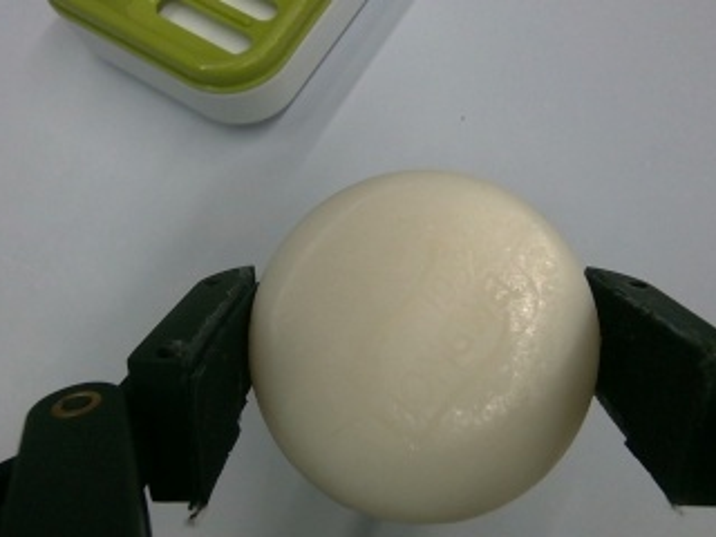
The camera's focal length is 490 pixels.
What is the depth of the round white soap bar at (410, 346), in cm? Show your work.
True size ≈ 6.0 cm
Endpoints: (251, 346), (598, 346)
Apparent size = 598 − 251 = 347 px
Depth = focal length × true size ÷ apparent size = 490 × 6.0 ÷ 347 = 8.5 cm
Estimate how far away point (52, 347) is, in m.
0.161
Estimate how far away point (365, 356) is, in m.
0.078
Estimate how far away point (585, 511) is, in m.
0.149
